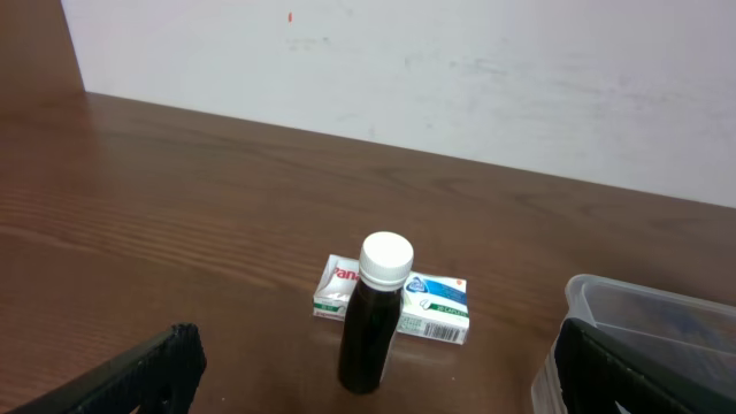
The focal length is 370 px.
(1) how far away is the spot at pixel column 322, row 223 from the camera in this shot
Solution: Somewhere near 413 millimetres.
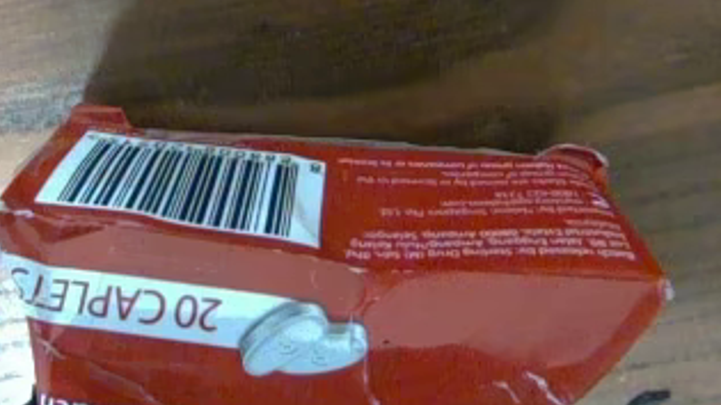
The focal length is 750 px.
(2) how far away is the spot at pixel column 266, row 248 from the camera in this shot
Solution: Somewhere near 71 millimetres.
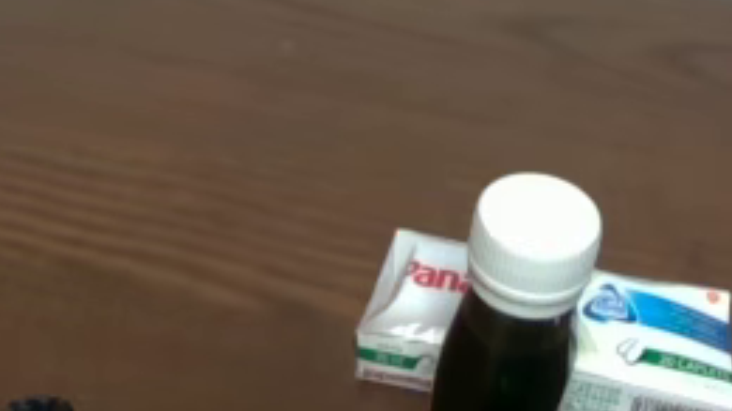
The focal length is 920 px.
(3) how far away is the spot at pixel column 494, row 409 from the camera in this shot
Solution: Somewhere near 224 millimetres.
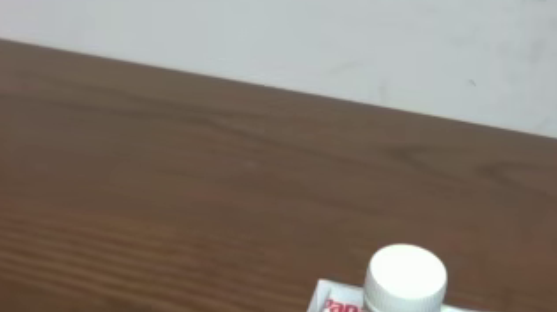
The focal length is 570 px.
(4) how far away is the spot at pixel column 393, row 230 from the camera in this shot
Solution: Somewhere near 418 millimetres.
